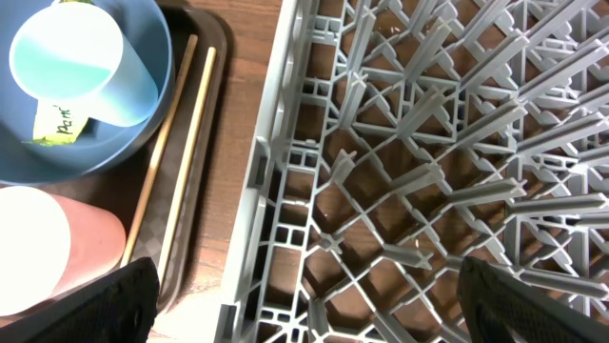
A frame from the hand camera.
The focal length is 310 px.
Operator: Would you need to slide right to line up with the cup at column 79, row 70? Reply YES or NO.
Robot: NO
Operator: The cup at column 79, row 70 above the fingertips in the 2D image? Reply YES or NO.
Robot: YES.
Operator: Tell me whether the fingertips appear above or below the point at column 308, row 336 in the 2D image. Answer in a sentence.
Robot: In the 2D image, the fingertips are above the point at column 308, row 336.
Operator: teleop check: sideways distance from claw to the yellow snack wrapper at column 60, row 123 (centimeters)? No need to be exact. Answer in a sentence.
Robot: The side-to-side move that centers the gripper on the yellow snack wrapper at column 60, row 123 is 22 centimeters left.
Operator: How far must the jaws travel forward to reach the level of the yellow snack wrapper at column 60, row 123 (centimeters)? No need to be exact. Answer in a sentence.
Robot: The forward distance from the fingertips along the tool axis to the yellow snack wrapper at column 60, row 123 is 20 centimeters.
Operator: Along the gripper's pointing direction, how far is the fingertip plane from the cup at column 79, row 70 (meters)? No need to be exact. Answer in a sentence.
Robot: The along-axis distance from the fingertips to the cup at column 79, row 70 works out to 0.20 meters.
